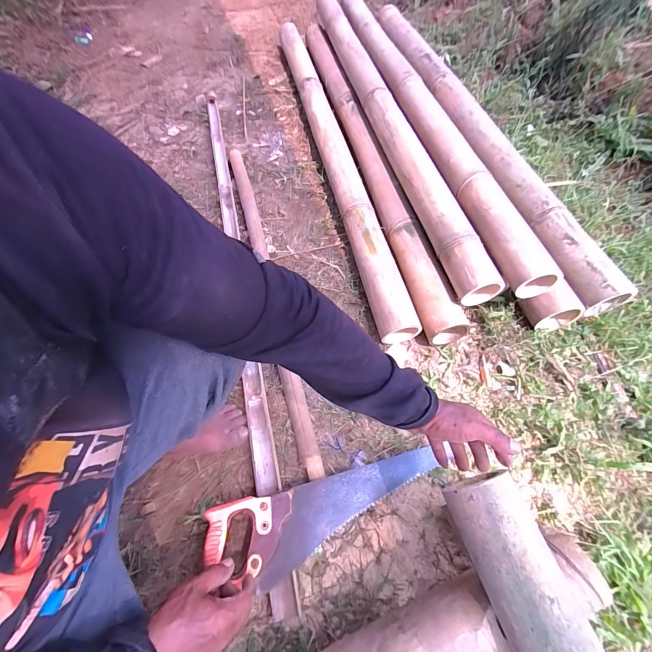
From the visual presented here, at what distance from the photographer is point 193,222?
0.210 metres

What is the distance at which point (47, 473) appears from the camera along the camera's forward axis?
0.184 meters

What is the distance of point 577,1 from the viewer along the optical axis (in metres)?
1.121

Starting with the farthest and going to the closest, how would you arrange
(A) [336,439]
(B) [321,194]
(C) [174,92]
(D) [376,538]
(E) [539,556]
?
1. (C) [174,92]
2. (B) [321,194]
3. (A) [336,439]
4. (D) [376,538]
5. (E) [539,556]

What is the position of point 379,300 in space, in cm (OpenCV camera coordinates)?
(10.7, -5.2, 66.7)

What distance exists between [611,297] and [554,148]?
60.9cm

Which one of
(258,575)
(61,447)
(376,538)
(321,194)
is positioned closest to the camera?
(61,447)

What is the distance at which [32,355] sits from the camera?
0.488ft

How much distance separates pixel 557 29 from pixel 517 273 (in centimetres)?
116.7

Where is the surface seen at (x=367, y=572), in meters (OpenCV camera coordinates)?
(0.063, 0.386, 0.505)

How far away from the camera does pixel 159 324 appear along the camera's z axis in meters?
0.214

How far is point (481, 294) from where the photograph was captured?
681mm

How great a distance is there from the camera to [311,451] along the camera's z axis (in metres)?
0.583

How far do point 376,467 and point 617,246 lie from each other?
81.8 centimetres

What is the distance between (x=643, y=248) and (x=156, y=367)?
1.094 metres

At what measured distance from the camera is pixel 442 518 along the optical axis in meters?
0.539

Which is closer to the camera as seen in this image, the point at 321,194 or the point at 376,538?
the point at 376,538

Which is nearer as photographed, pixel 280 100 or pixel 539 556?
pixel 539 556

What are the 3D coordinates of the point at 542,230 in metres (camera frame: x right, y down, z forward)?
(0.509, -0.225, 0.800)

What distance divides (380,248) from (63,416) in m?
0.700

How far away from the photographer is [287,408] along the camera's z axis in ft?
2.059

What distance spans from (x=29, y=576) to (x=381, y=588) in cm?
48.9

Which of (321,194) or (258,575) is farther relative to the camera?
(321,194)
